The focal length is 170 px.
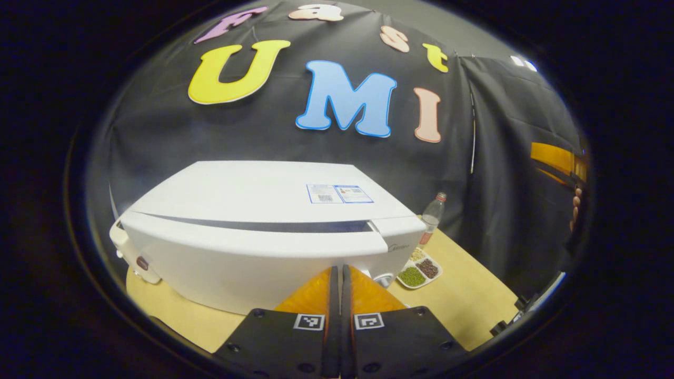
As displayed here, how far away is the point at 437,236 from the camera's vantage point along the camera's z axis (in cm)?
61.4

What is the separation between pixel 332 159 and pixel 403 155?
0.977ft

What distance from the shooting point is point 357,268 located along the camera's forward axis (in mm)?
150

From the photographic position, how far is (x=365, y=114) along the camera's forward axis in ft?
1.757

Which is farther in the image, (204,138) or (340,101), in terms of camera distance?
(340,101)

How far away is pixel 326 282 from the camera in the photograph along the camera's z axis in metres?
0.112

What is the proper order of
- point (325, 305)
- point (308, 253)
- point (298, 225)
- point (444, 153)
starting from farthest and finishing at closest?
point (444, 153) → point (298, 225) → point (308, 253) → point (325, 305)

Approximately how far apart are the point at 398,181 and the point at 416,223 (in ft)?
1.672

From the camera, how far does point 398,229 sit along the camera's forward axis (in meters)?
0.184

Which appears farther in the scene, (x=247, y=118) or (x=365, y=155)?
(x=365, y=155)

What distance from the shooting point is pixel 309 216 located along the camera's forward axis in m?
0.180

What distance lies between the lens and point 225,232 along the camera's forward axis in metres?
0.128

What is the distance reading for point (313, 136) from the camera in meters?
0.515

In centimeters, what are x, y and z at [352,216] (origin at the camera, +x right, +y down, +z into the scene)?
(1.8, 3.2, 19.3)

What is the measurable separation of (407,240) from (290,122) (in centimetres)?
48.4

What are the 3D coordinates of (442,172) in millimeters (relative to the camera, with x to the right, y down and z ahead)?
(525, -109, 716)

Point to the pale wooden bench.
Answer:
(474,300)

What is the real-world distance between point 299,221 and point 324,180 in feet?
0.447

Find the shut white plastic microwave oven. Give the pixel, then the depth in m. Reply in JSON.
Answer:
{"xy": [253, 226], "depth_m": 0.154}
